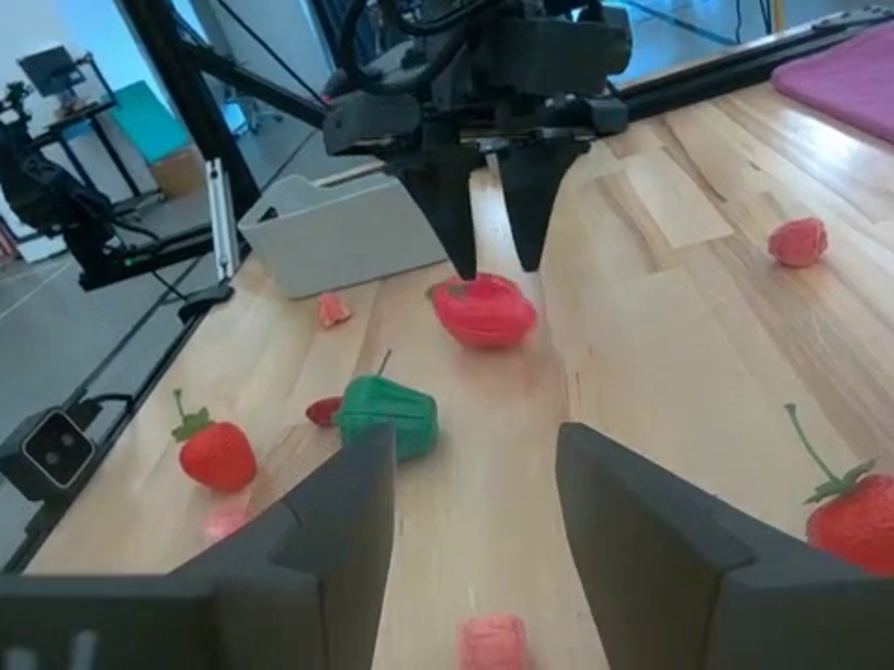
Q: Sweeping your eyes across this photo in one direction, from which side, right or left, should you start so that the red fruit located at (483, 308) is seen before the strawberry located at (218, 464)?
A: right
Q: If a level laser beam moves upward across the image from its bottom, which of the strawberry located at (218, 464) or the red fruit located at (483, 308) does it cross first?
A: the strawberry
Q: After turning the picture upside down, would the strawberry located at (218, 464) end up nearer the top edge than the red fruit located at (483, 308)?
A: yes
